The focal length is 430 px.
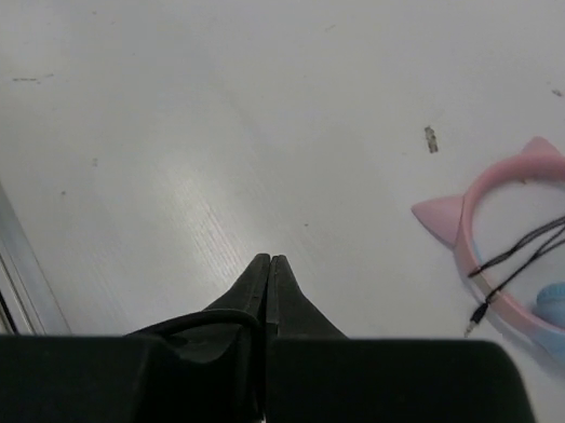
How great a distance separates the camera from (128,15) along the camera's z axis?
47.4 centimetres

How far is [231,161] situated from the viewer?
1.366 ft

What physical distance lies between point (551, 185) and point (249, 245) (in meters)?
0.310

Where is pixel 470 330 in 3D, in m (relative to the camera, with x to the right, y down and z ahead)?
(0.164, 0.104, 0.367)

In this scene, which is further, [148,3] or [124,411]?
[148,3]

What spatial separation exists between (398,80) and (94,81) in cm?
32.4

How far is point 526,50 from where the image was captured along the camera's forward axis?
48.6cm

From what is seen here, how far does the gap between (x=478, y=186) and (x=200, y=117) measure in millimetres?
278

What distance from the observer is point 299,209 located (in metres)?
0.402

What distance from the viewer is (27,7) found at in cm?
47.1

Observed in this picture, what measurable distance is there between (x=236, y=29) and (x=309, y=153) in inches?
6.86

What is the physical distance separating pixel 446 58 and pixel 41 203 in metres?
0.450

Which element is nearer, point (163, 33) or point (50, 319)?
point (50, 319)

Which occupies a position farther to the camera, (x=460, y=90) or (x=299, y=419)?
(x=460, y=90)

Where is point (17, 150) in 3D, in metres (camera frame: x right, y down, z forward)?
(-0.256, -0.059, 0.410)

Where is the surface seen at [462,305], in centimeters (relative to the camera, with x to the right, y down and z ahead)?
(16.2, 8.5, 37.6)

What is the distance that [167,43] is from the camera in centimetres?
46.3

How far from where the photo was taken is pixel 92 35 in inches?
18.20

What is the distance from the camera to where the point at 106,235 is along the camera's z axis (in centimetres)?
38.4

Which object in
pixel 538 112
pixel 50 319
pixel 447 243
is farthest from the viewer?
pixel 538 112

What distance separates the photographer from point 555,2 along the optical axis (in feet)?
1.691

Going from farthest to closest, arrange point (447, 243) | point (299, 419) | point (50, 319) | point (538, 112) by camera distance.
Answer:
1. point (538, 112)
2. point (447, 243)
3. point (50, 319)
4. point (299, 419)
